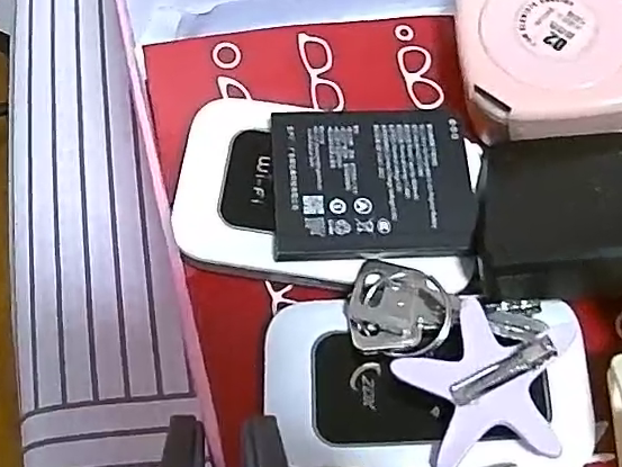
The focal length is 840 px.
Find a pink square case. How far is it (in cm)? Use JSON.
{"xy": [556, 42], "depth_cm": 26.9}
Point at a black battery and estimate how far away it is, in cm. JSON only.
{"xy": [370, 188], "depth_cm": 26.0}
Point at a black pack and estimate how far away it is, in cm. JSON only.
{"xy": [618, 216], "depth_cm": 23.1}
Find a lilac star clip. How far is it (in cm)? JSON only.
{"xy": [488, 385], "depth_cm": 21.7}
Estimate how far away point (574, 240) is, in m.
0.231
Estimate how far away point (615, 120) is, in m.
0.259
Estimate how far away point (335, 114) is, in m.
0.272
